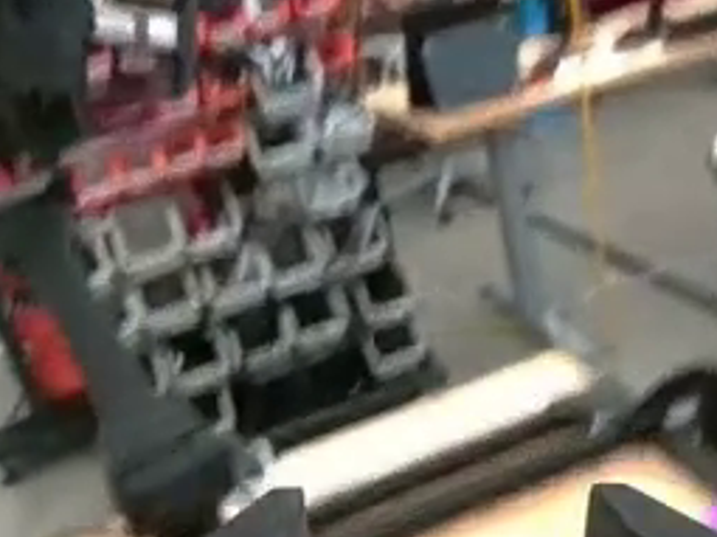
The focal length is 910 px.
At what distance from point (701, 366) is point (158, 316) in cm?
175.7

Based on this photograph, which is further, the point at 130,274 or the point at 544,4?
the point at 544,4

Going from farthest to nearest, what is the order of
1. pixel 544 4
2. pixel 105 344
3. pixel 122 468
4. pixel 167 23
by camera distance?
pixel 544 4 → pixel 105 344 → pixel 122 468 → pixel 167 23

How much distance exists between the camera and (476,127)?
7.353ft

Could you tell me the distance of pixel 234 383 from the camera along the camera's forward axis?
237.9 centimetres

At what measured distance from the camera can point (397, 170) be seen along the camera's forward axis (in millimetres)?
4472

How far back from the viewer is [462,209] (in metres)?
4.043

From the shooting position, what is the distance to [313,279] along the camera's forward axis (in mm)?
2351

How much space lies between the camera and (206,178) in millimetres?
2278

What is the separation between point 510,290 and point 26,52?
2.847 meters

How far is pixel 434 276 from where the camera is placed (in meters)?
3.408

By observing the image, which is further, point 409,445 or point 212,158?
point 212,158

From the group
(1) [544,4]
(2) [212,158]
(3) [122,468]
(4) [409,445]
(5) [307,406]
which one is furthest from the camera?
(1) [544,4]

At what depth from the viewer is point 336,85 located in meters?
2.262

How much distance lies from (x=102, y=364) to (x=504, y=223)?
2173 mm

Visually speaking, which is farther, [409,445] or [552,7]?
[552,7]

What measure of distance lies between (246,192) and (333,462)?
160.7 centimetres

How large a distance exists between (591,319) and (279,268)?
1.031 m

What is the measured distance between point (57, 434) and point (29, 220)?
2.219 meters

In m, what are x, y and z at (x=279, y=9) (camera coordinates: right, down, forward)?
(-0.185, -0.600, 2.200)

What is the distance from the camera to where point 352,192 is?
231.1 cm

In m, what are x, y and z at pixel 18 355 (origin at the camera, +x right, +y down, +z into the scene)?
(-1.028, 0.266, 2.717)

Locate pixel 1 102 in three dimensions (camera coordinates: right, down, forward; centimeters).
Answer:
(-15.3, -7.0, 39.6)
